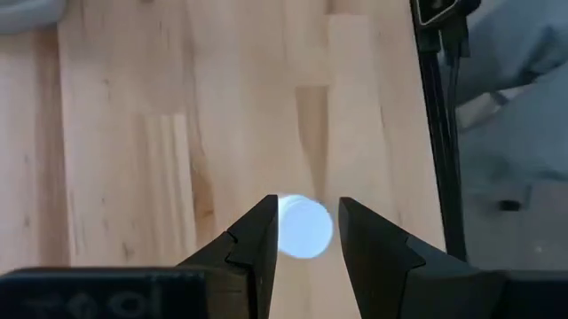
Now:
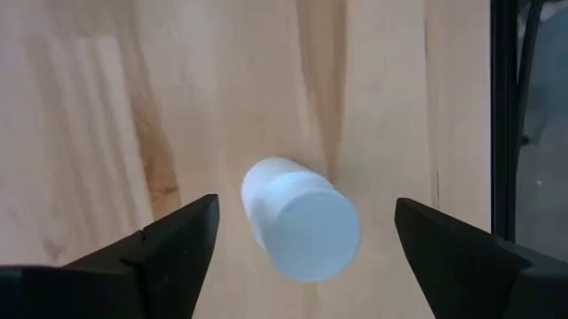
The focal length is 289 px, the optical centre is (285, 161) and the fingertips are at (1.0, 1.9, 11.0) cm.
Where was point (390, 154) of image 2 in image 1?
[362, 191]
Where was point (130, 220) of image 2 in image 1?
[180, 235]
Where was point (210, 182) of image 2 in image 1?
[236, 206]
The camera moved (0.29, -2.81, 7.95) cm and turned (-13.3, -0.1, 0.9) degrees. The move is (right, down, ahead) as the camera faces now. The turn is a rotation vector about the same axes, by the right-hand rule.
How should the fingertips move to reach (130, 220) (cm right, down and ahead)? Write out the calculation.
Match in image 1: (180, 235)
Lens distortion: small
Corrected for the turn = (180, 235) rotated by (13.3, 0.1, -0.9) degrees = (185, 168)
Disparity in x = 185 - 130 = 55 px
Pixels from centre = 185 - 285 = -100 px
Depth = (focal length * move right - pixels from centre * move ahead) / disparity = (289 * 0.29 - (-100) * 7.95) / 55 = (83.81 - (-795)) / 55 = 878.81 / 55 = 16.0 cm
Right of the camera = (x - centre x) * depth / focal length = (130 - 285) * 16.0 / 289 = -8.6 cm
Down from the camera = (y - centre y) * depth / focal length = (220 - 161) * 16.0 / 289 = 3.3 cm
From the fingertips = (right, down, depth) - fingertips = (-8.6, 3.3, 16.0) - (1.0, 1.9, 11.0) = (-9.6, 1.4, 5.0) cm
Between the fingers? no
